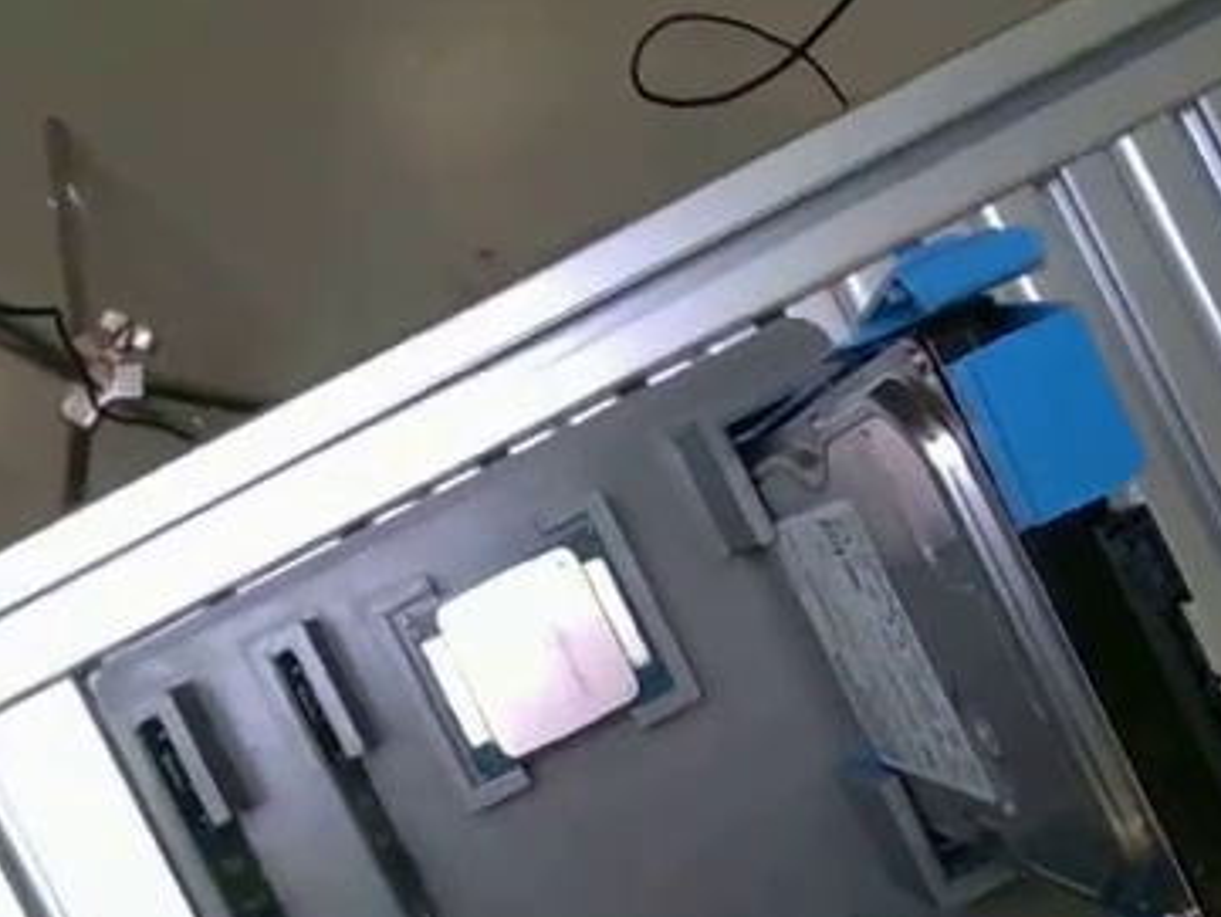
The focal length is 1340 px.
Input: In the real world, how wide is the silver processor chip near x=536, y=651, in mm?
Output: About 49 millimeters across.
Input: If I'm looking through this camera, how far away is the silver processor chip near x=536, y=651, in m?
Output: That's 0.32 meters.
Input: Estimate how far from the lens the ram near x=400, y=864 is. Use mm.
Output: It's about 334 millimeters away.
